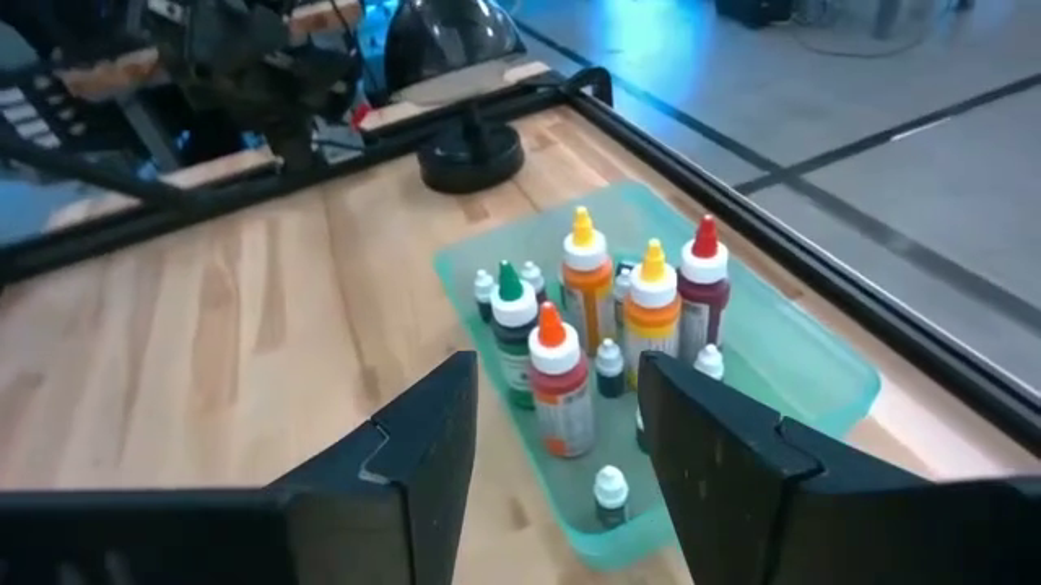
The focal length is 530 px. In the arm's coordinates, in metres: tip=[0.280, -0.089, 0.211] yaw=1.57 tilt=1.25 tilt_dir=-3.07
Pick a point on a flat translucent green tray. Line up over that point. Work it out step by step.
Flat translucent green tray: at (814, 382)
Spot straight below the gripper: below the image
Error right in the image ≈ 0.132 m
Error up in the image ≈ 0.142 m
Image right, in the arm's axes = (cos(yaw), sin(yaw)) = (cos(1.57), sin(1.57)) = (0.001, 1.000)
Image up, in the arm's axes = (-sin(yaw), cos(yaw)) = (-1.000, 0.001)
Move = error right · image right + error up · image up = 0.132 · (0.001, 1.000) + 0.142 · (-1.000, 0.001) = (-0.142, 0.132) m
Goal = tip + move = (0.280, -0.089) + (-0.142, 0.132) = (0.138, 0.043) m
Distance to move = √((-0.142)² + 0.132²) = 0.194 m
Lined up before moving (within 0.02 m)? 0.194 ≥ 0.02, so no
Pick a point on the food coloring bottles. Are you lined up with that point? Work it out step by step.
Food coloring bottles: at (561, 382)
Spot straight below the gripper: below the image
Error right in the image ≈ -0.017 m
Error up in the image ≈ 0.120 m
Image right, in the arm's axes = (cos(yaw), sin(yaw)) = (cos(1.57), sin(1.57)) = (0.001, 1.000)
Image up, in the arm's axes = (-sin(yaw), cos(yaw)) = (-1.000, 0.001)
Move = error right · image right + error up · image up = -0.017 · (0.001, 1.000) + 0.120 · (-1.000, 0.001) = (-0.120, -0.017) m
Goal = tip + move = (0.280, -0.089) + (-0.120, -0.017) = (0.160, -0.106) m
Distance to move = √((-0.120)² + (-0.017)²) = 0.121 m
Lined up (within 0.02 m)? 0.121 ≥ 0.02, so no
